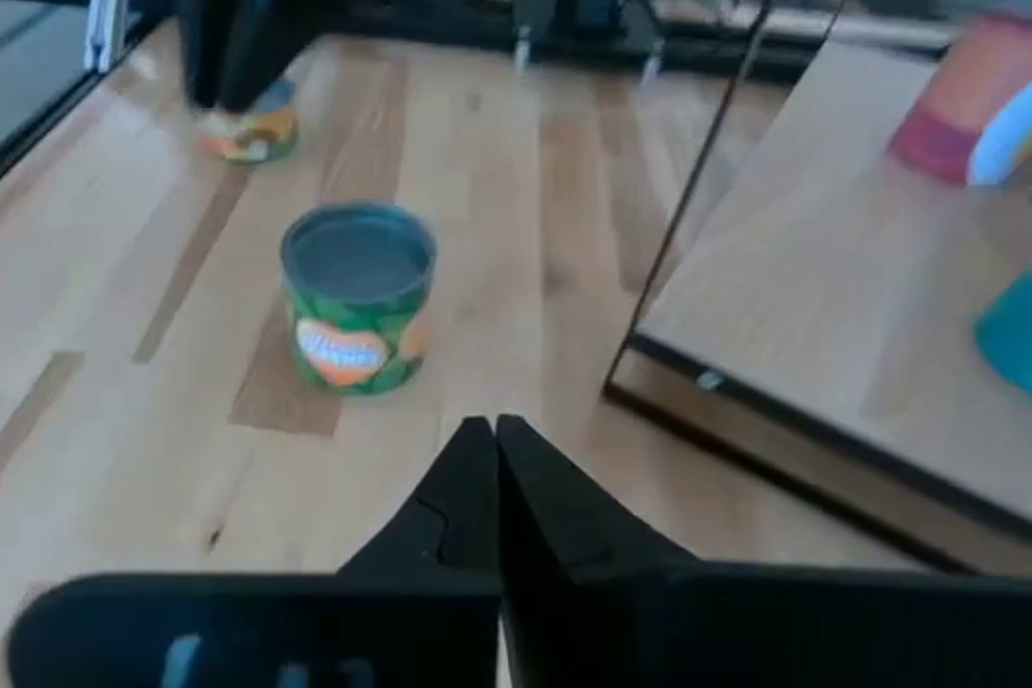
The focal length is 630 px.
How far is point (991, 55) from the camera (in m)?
0.320
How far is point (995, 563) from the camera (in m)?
0.237
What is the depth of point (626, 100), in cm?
49.7
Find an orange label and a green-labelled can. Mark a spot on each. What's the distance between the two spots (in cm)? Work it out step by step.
Orange label: pixel (346, 355), depth ≈ 26.0 cm
Green-labelled can: pixel (360, 245), depth ≈ 26.1 cm
Difference in the image plane ≈ 4.6 cm
Depth difference = 26.1 - 26.0 = 0.1 cm
Distance = √(difference in the image plane² + depth difference²) = √(4.6² + 0.1²) = 4.6 cm
